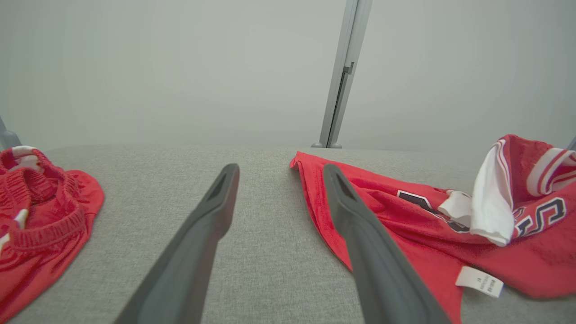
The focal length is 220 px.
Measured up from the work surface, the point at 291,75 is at 88mm.
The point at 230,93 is 26mm above the work surface.
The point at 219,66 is 98mm above the work surface.
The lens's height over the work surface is 183mm.
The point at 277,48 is 156mm above the work surface.
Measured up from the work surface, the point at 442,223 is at 35mm.
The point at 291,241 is 0mm above the work surface.
